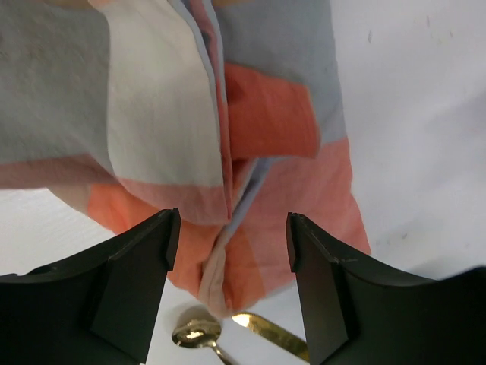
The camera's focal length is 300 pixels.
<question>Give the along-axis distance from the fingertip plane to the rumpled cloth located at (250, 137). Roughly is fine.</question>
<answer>The rumpled cloth located at (250, 137) is 4 cm ahead.</answer>
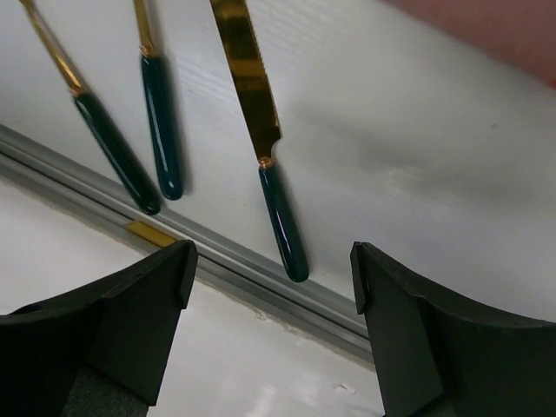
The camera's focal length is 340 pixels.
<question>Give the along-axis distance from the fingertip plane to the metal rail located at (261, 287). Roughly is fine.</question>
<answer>The metal rail located at (261, 287) is 3 cm ahead.</answer>
